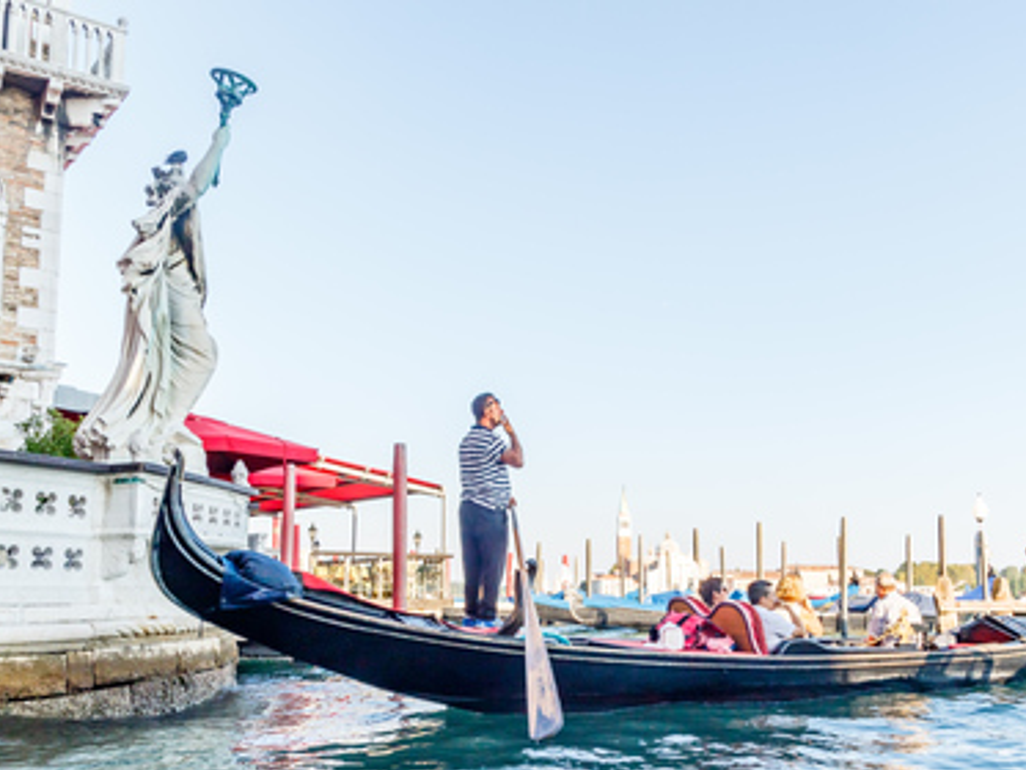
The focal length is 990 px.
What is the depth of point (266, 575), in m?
4.43
